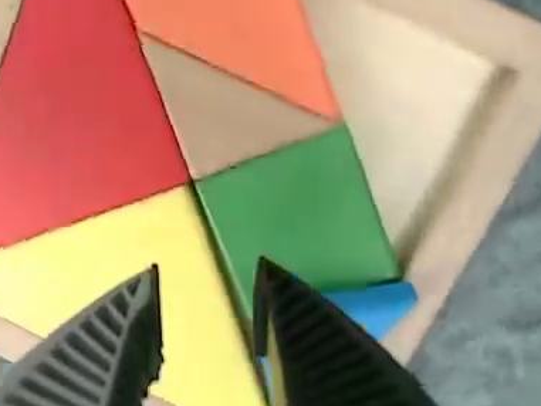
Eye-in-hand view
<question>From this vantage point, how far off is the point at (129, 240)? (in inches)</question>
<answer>Close to 5.9 inches.</answer>
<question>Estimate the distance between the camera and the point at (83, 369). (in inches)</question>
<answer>Roughly 3.7 inches from the viewpoint.</answer>
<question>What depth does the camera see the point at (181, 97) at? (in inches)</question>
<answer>I'd estimate 5.6 inches.</answer>
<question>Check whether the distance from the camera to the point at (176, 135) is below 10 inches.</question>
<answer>yes</answer>
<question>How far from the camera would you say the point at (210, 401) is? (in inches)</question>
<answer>The depth is 6.1 inches.</answer>
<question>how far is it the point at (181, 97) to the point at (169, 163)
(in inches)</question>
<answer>About 0.6 inches.</answer>
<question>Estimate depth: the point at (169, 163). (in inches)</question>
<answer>Roughly 5.7 inches from the viewpoint.</answer>
